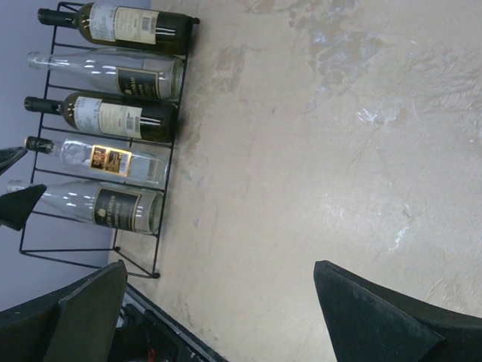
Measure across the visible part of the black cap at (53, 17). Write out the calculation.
Physical size ≈ 7.5 cm
Edge pixels: (38, 15), (76, 20)
Size in pixels = √((76 - 38)² + (20 - 15)²) = 38 px
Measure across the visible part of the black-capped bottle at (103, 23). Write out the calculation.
Physical size ≈ 30.1 cm
Edge pixels: (37, 15), (190, 35)
Size in pixels = √((190 - 37)² + (35 - 15)²) = 154 px
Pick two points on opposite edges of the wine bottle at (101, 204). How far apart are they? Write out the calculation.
Physical size ≈ 7.6 cm
Edge pixels: (98, 224), (105, 183)
Size in pixels = √((105 - 98)² + (224 - 183)²) = 42 px
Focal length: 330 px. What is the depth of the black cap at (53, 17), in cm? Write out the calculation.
Depth = focal length · physical size / size in pixels = 330 · 7.5 / 38 = 65.1 cm
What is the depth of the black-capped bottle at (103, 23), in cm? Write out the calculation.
Depth = focal length · physical size / size in pixels = 330 · 30.1 / 154 = 64.5 cm
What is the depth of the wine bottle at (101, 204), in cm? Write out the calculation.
Depth = focal length · physical size / size in pixels = 330 · 7.6 / 42 = 59.7 cm
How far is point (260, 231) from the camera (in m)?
0.459
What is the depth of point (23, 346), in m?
0.069
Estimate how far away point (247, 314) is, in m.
0.460
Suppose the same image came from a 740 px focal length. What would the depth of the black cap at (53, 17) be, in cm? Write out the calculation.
Depth = focal length · physical size / size in pixels = 740 · 7.5 / 38 = 146.1 cm
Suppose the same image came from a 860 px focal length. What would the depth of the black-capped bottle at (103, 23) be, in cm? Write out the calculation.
Depth = focal length · physical size / size in pixels = 860 · 30.1 / 154 = 168.1 cm
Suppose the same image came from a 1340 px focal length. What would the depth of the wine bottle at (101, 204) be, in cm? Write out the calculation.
Depth = focal length · physical size / size in pixels = 1340 · 7.6 / 42 = 242.5 cm
